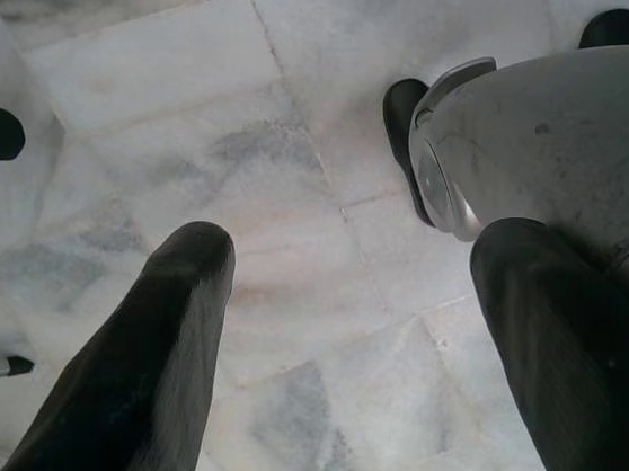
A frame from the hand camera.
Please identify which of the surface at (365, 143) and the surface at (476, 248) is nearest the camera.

The surface at (476, 248).

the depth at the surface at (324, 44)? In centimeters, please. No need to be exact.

53 centimeters.

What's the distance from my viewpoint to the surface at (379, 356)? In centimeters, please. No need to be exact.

66 centimeters.

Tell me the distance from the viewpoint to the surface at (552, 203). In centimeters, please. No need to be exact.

10 centimeters.

